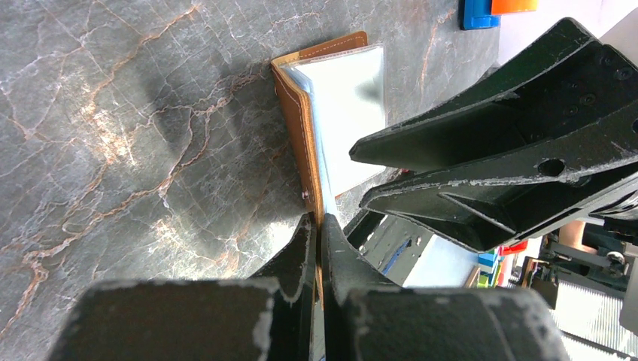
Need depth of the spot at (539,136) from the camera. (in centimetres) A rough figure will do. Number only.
16
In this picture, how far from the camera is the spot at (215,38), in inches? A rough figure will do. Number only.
6
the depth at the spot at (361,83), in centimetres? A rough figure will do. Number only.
23
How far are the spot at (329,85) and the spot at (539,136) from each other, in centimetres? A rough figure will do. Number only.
12
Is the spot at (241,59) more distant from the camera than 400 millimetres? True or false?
false
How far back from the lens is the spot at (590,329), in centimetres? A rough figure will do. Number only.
344
